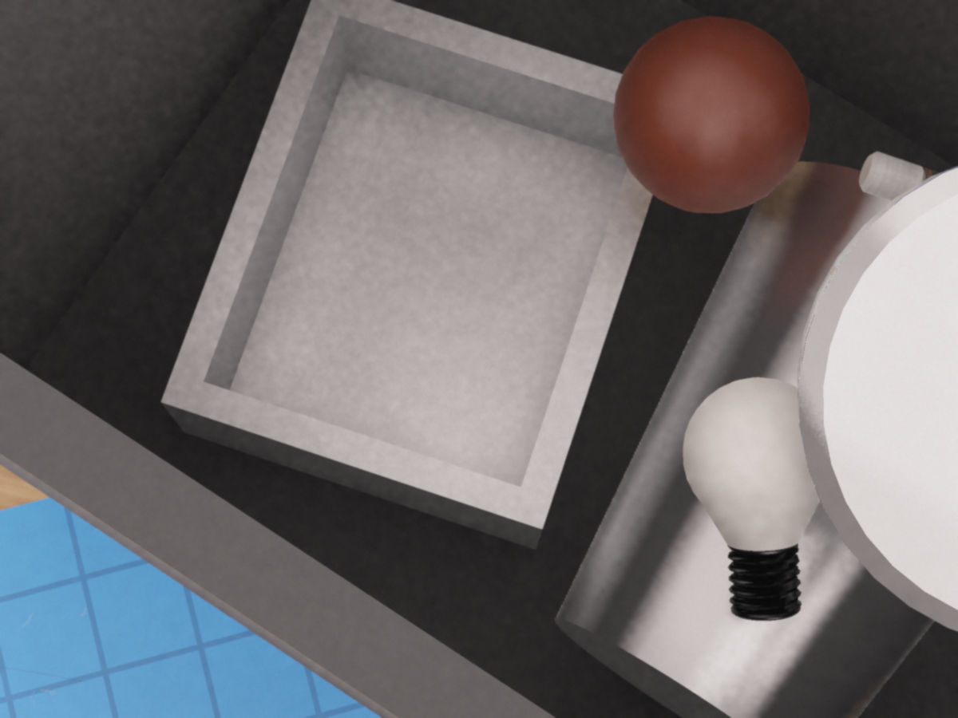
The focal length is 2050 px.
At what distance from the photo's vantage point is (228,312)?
0.453 m

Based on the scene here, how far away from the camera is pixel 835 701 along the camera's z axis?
1.346 feet

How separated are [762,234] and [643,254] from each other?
66 mm

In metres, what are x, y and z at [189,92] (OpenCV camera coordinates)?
(-0.068, -0.062, 0.480)

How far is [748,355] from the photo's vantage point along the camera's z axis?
0.418 m

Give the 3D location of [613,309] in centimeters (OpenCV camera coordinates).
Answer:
(3.0, -1.1, 45.4)

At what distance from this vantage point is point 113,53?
1.382ft

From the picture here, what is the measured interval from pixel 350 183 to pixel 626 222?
7.5cm

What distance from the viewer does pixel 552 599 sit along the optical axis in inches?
18.87

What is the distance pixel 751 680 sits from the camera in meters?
0.401

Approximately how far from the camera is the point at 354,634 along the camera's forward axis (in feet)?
1.021

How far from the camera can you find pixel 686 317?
493 mm

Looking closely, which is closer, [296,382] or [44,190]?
[44,190]

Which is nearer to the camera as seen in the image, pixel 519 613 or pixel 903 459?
pixel 903 459

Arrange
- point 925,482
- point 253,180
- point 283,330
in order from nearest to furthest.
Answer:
point 925,482 < point 253,180 < point 283,330

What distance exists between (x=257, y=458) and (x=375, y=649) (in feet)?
0.589

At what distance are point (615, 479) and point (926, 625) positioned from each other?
90 mm
